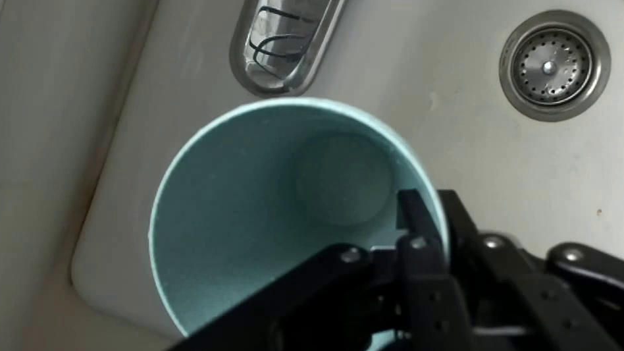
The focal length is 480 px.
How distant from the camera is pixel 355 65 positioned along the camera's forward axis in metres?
0.50

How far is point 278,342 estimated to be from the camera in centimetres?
9.5

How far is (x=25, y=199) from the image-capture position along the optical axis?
292mm

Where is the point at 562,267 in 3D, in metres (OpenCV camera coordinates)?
(0.061, 0.022, 0.114)

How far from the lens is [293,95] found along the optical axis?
0.31 m

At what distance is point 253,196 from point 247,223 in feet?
0.04

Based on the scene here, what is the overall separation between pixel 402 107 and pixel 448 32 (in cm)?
9.0

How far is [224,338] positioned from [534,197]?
49.1cm

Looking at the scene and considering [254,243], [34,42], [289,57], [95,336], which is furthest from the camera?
[95,336]

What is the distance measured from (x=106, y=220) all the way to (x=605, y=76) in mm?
491

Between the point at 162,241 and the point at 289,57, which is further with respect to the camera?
the point at 289,57

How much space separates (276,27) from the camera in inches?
11.90

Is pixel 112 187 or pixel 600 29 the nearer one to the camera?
pixel 112 187

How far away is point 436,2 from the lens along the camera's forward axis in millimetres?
482

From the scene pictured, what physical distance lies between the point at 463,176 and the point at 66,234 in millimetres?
375

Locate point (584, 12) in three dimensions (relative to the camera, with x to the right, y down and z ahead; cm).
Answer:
(27.9, -16.8, 47.6)

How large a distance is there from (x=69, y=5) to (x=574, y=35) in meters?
0.46

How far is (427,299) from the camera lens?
9.6 centimetres

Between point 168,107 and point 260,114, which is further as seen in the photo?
point 168,107

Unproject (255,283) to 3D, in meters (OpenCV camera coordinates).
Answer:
(-0.023, 0.045, 0.204)

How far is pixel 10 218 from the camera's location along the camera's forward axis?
0.29 metres

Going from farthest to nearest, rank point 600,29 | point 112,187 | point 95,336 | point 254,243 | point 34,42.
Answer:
point 600,29 → point 95,336 → point 112,187 → point 34,42 → point 254,243

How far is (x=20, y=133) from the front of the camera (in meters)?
0.27
